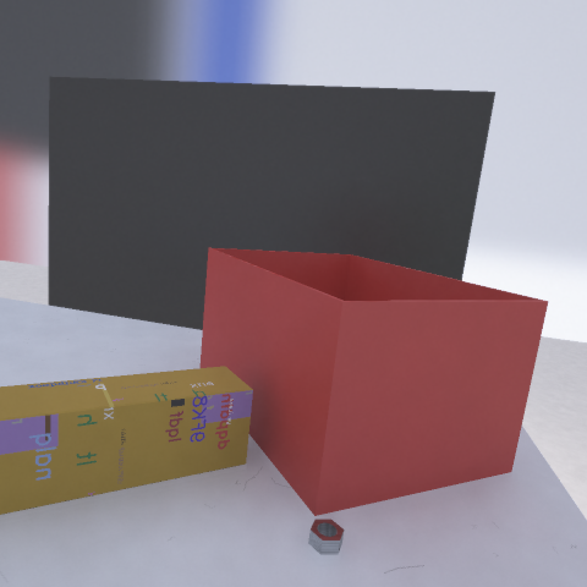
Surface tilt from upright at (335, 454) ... 0 deg
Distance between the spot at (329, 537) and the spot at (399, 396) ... 8.7 cm
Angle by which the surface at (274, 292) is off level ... 90 deg
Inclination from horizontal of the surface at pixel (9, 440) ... 90 deg
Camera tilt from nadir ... 79 deg
